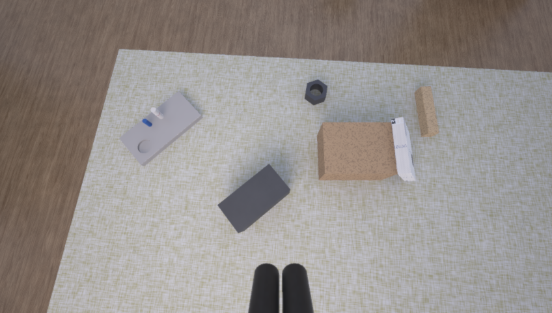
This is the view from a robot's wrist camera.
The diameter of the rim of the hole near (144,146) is 2.2 cm.
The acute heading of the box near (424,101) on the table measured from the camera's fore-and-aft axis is 5°.
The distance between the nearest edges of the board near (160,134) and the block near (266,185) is 13.2 cm.
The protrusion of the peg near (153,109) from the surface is 2.5 cm.
